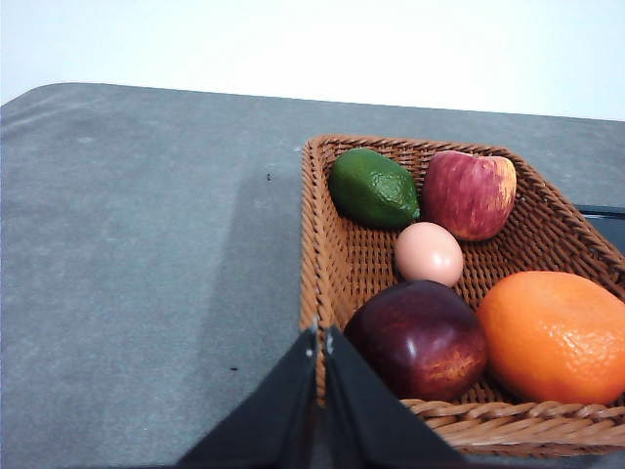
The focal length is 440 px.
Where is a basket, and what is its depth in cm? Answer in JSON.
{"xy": [545, 234], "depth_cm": 33.0}
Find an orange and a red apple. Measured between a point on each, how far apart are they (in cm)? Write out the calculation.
Orange: pixel (554, 326), depth ≈ 20.9 cm
Red apple: pixel (467, 192), depth ≈ 33.0 cm
Difference across the image ≈ 7.4 cm
Depth difference = 33.0 - 20.9 = 12.1 cm
Total distance = √(difference across the image² + depth difference²) = √(7.4² + 12.1²) = 14.2 cm
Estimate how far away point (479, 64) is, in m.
0.68
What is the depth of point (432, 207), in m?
0.35
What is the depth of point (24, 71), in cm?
65.3
